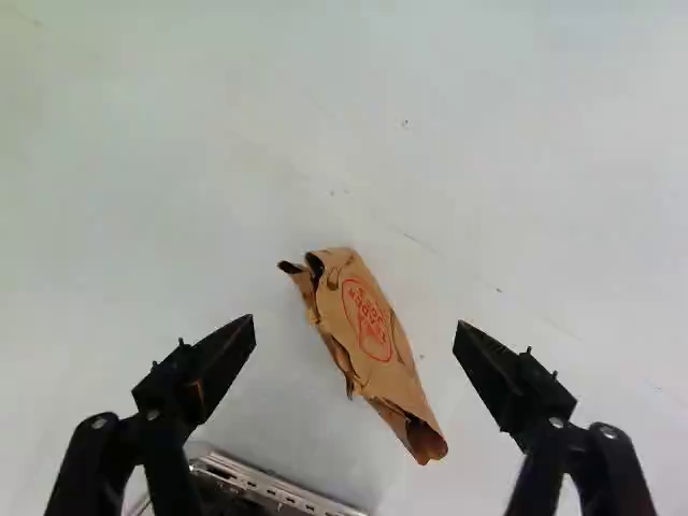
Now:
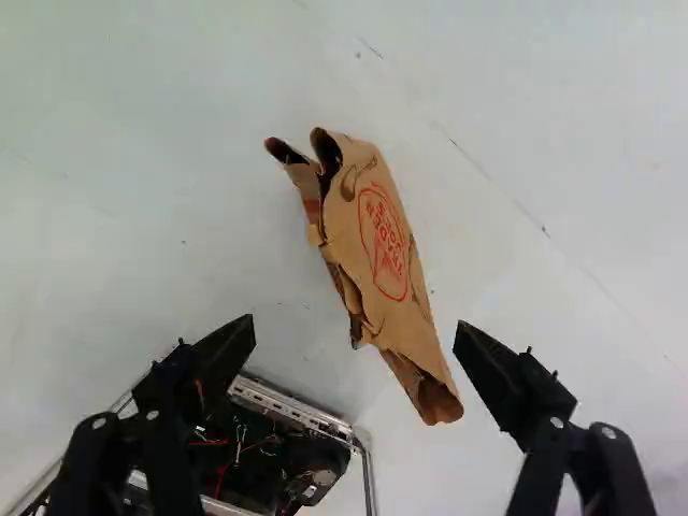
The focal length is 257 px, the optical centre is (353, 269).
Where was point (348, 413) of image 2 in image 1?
[366, 506]
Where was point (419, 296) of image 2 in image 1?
[404, 358]
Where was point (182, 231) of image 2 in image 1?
[204, 332]
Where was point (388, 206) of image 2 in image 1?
[367, 290]
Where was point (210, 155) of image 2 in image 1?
[230, 270]
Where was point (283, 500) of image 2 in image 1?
out of view
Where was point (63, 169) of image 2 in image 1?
[113, 293]
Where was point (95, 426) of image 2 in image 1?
on the gripper
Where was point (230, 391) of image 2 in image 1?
[243, 485]
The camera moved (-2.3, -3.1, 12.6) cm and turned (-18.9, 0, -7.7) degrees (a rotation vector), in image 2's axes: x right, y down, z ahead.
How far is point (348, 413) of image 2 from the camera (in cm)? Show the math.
Match in image 1: (366, 506)
Lens distortion: small
Corrected for the turn = (366, 506) rotated by (18.9, 0, 7.7) degrees = (343, 382)
Parallax in y = 382 - 413 = -31 px
Pixels from centre = 382 - 269 = 113 px
Depth = (focal length · move down - pixels from centre · move ahead) / parallax = (257 · (-3.1) - 113 · 12.6) / (-31) = (-796.7 - 1423.8) / (-31) = -2220.5 / (-31) = 71.6 cm
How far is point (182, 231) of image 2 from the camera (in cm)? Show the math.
Match in image 1: (204, 332)
Lens distortion: small
Corrected for the turn = (204, 332) rotated by (18.9, 0, 7.7) degrees = (205, 226)
Parallax in x = 205 - 182 = 23 px
Pixels from centre = 205 - 353 = -148 px
Depth = (focal length · move right - pixels from centre · move ahead) / parallax = (257 · (-2.3) - (-148) · 12.6) / 23 = (-591.1 - (-1864.8)) / 23 = 1273.7 / 23 = 55.4 cm
